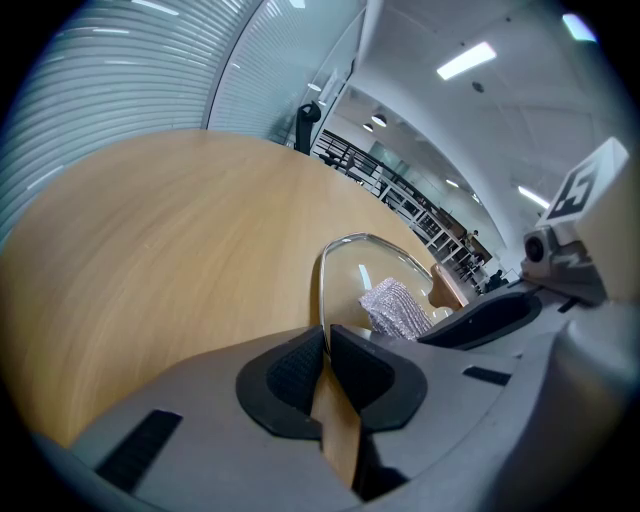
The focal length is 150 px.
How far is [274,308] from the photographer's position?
0.362 feet

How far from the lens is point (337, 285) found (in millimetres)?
159

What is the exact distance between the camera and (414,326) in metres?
0.106

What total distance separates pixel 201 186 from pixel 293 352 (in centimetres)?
23.0

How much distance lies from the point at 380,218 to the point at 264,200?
1.079 ft

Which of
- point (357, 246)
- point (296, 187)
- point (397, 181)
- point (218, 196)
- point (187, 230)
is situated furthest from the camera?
point (397, 181)

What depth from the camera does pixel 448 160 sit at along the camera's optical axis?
2567 millimetres

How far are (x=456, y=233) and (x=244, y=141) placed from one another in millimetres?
4981

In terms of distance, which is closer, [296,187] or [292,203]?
[292,203]

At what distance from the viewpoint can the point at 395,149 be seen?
3493 millimetres

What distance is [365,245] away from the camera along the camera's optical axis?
251 millimetres

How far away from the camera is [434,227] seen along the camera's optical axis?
358.3 cm

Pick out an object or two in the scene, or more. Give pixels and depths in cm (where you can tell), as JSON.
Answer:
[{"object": "silvery ribbed scrubbing cloth", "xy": [394, 309], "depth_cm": 11.3}, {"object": "brown handle", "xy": [447, 285], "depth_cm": 14.4}, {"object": "round clear glass pot lid", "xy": [372, 273]}, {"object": "light wooden tabletop", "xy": [170, 230]}]

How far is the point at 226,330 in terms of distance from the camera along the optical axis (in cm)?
8.3

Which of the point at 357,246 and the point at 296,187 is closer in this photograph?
the point at 357,246

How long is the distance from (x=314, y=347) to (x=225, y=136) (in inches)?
25.48

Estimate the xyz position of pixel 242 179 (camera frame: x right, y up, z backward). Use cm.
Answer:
(-13.4, 12.8, -22.3)

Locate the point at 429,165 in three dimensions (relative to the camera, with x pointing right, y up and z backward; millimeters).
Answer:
(3127, 2617, -3460)
